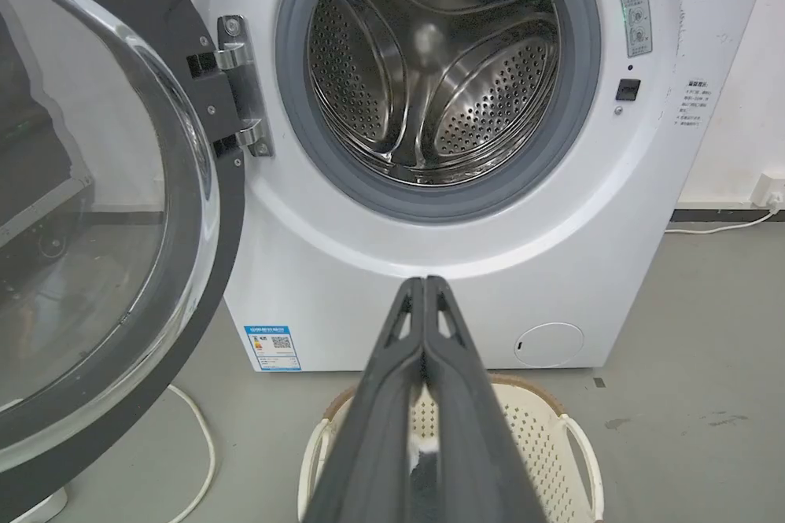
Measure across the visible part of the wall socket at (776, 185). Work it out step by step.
Actual span ≈ 10.0 cm
Edges: (765, 207), (783, 173)
Span in the image = sqrt((783 - 765)^2 + (207 - 173)^2) = 38 px
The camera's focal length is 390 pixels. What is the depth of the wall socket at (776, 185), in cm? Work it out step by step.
Depth = focal length * actual span / span in the image = 390 * 10.0 / 38 = 102.6 cm
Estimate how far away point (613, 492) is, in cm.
53.6
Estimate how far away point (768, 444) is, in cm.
58.8
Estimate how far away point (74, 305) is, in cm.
30.2
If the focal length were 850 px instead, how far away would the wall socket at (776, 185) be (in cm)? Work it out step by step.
Depth = focal length * actual span / span in the image = 850 * 10.0 / 38 = 223.7 cm
